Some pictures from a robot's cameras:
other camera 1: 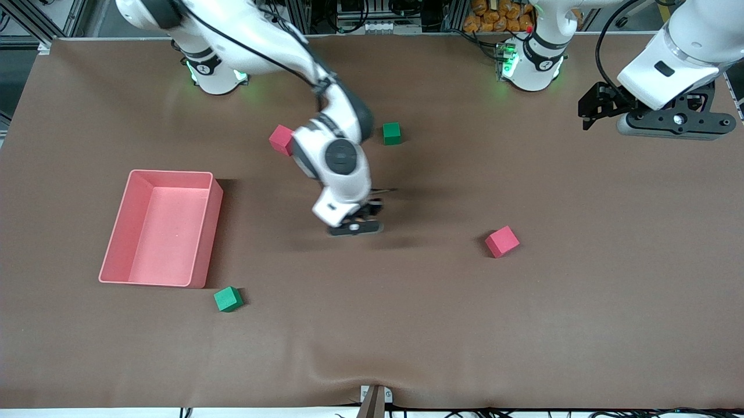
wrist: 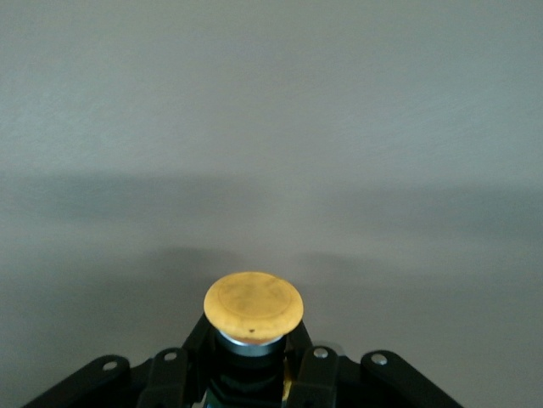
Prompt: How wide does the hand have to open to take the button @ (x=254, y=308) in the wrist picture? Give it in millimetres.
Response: 38 millimetres

